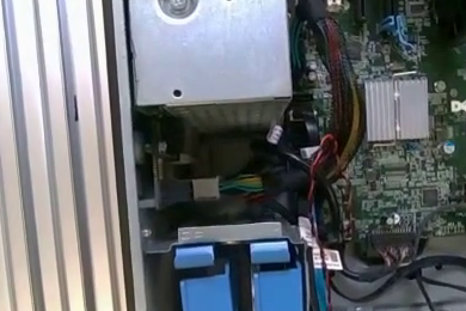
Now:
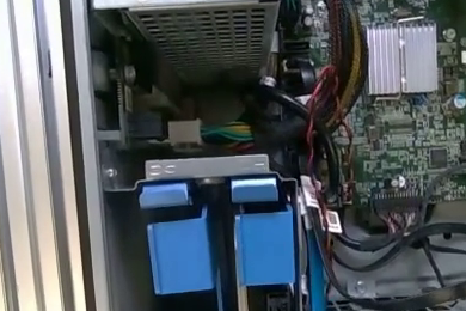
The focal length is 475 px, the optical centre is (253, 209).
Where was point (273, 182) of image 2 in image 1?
[285, 245]
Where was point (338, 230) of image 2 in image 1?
[339, 267]
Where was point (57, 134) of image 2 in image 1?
[83, 174]
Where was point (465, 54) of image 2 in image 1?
[454, 103]
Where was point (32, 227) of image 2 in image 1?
[60, 259]
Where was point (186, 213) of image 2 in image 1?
[213, 271]
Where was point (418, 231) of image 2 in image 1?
[412, 264]
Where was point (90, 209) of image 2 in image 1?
[132, 270]
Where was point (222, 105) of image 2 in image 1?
[234, 151]
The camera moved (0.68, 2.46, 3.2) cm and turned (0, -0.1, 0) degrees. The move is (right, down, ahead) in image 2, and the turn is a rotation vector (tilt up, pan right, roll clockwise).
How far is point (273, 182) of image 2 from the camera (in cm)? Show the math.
Match in image 1: (285, 245)
Lens distortion: small
Without the rotation = (285, 245) rotated by (0, 0.1, 0) degrees = (286, 245)
Disparity in y = 245 - 182 = 63 px
Pixels from centre = 245 - 209 = 36 px
Depth = (focal length × move down - pixels from centre × move ahead) / disparity = (475 × 2.46 - 36 × 3.2) / 63 = (1168.5 - 115.2) / 63 = 1053.3 / 63 = 16.7 cm
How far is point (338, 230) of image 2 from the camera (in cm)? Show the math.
Match in image 1: (339, 267)
Lens distortion: small
Without the rotation = (339, 267) rotated by (0, 0.1, 0) degrees = (340, 267)
Disparity in y = 267 - 230 = 37 px
Pixels from centre = 267 - 209 = 58 px
Depth = (focal length × move down - pixels from centre × move ahead) / disparity = (475 × 2.46 - 58 × 3.2) / 37 = (1168.5 - 185.6) / 37 = 982.9 / 37 = 26.6 cm
